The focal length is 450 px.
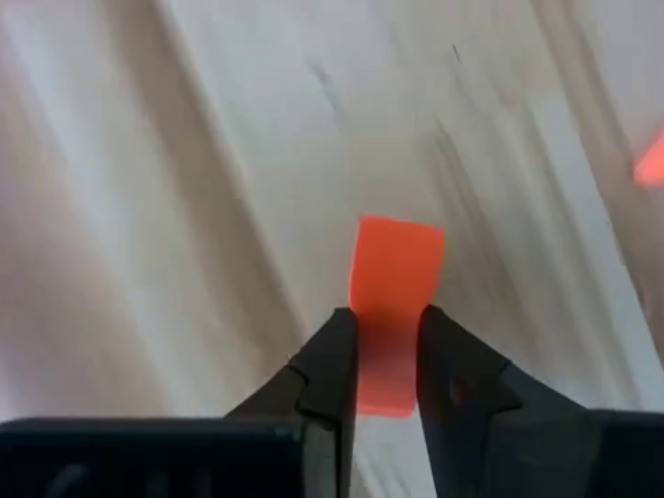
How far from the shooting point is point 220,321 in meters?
0.13

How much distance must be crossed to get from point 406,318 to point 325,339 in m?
0.02

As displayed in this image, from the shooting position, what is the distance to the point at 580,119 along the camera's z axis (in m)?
0.11

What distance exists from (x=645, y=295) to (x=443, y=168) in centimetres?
6.4

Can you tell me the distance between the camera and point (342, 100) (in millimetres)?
118

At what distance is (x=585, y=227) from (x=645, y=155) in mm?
24

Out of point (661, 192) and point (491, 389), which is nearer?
point (491, 389)

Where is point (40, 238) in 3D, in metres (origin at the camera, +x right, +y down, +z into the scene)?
(-0.081, -0.003, 0.127)

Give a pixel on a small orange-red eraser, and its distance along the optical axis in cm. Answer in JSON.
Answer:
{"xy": [396, 263], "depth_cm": 9.4}

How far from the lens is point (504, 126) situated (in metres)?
0.12

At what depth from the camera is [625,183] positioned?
114 mm

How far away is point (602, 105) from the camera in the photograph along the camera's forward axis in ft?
0.37

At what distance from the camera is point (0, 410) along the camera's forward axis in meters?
0.13

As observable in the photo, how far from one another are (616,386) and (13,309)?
6.72 inches

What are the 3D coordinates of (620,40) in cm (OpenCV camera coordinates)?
(7.3, -5.3, 11.1)

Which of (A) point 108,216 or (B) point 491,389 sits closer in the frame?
(B) point 491,389

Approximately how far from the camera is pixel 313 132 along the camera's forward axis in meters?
0.12
